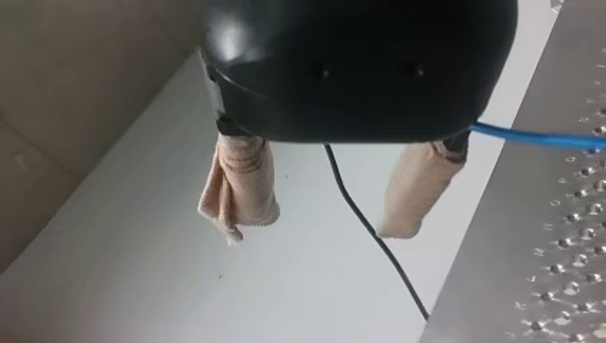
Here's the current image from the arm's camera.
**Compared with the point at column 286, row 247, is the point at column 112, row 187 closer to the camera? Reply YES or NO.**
NO.

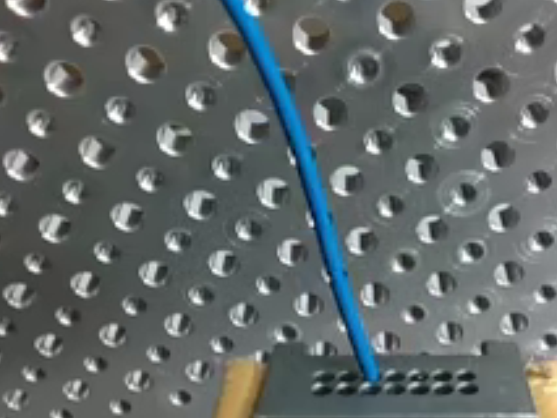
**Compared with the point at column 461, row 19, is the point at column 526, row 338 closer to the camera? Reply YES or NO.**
NO.

